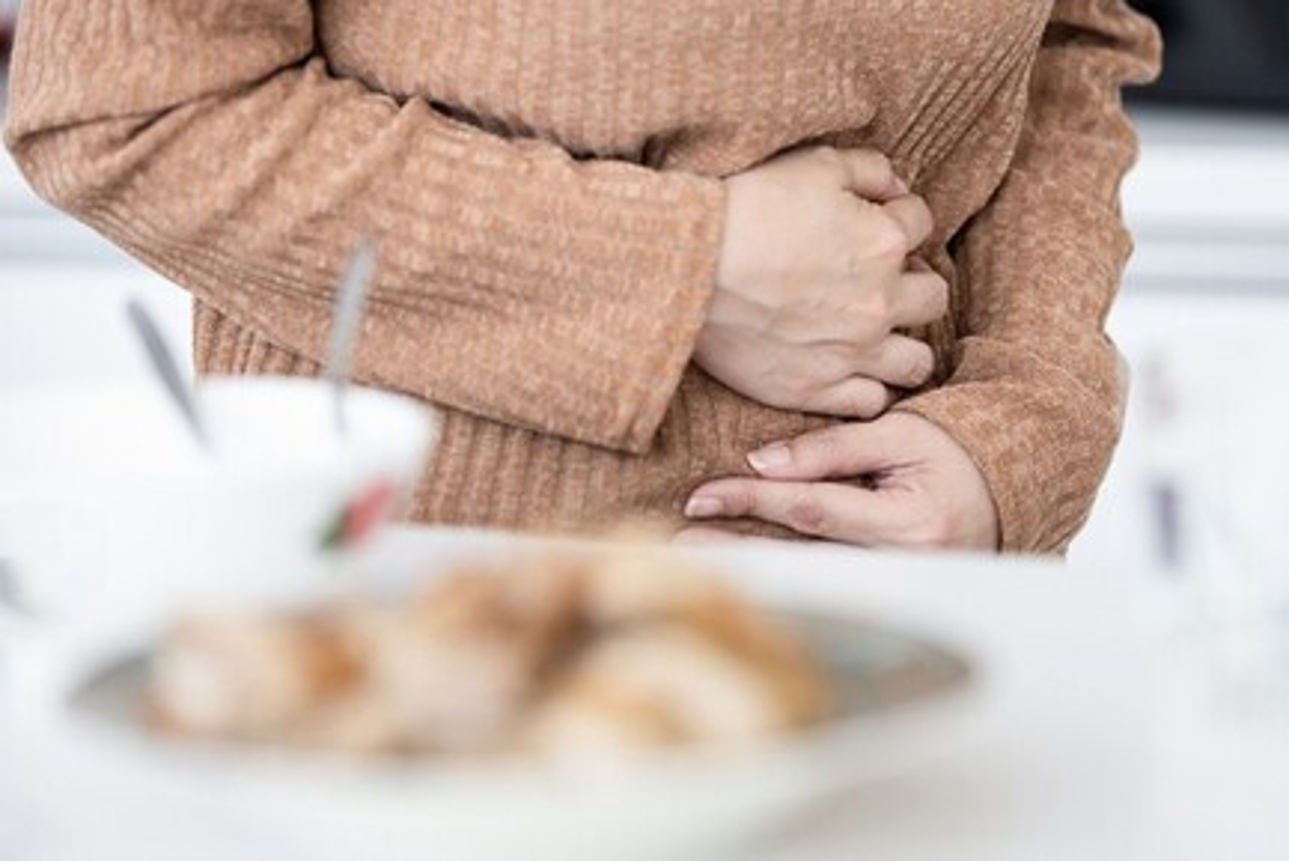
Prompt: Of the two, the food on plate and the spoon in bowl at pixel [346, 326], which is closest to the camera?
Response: The food on plate.

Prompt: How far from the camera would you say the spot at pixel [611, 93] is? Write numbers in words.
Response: One hundred eighty-seven centimetres.

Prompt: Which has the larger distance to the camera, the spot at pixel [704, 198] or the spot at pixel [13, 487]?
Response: The spot at pixel [704, 198].

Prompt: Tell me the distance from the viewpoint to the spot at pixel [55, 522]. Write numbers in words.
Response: One hundred fifty-seven centimetres.

